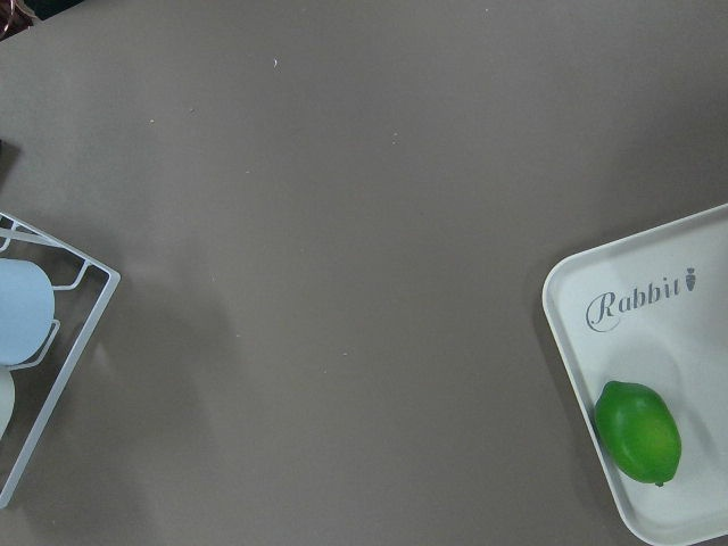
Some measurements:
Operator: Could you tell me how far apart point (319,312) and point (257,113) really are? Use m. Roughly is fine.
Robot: 0.18 metres
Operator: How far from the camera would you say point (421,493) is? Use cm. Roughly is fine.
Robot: 41 centimetres
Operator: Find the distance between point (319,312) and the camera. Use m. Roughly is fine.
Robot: 0.43 metres
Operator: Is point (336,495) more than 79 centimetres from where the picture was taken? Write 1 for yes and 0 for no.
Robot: 0
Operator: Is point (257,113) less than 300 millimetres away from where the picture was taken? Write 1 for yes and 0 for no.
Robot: 0
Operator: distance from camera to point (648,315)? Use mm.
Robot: 394 millimetres
